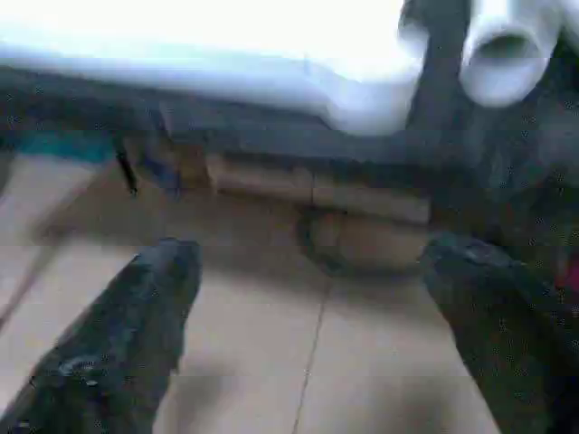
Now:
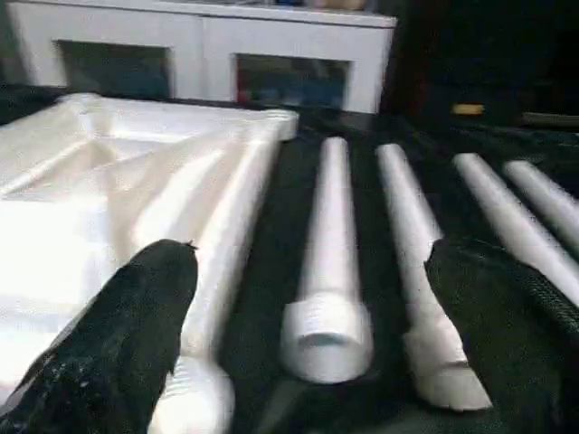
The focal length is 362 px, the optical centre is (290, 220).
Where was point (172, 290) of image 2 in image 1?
on the gripper
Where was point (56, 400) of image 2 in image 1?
on the gripper
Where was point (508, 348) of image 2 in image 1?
on the gripper
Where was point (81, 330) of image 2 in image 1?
on the gripper
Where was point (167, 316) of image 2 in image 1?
on the gripper
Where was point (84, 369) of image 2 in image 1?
on the gripper
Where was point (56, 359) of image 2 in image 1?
on the gripper
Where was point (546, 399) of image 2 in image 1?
on the gripper
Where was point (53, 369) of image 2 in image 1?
on the gripper
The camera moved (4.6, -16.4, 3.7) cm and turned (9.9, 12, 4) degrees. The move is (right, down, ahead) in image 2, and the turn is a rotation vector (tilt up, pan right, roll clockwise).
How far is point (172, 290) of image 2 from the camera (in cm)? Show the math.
In image 1: it moves with the camera, so can't triangulate
Depth ≈ 8.2 cm
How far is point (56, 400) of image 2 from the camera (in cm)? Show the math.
In image 1: it moves with the camera, so can't triangulate
Depth ≈ 5.1 cm
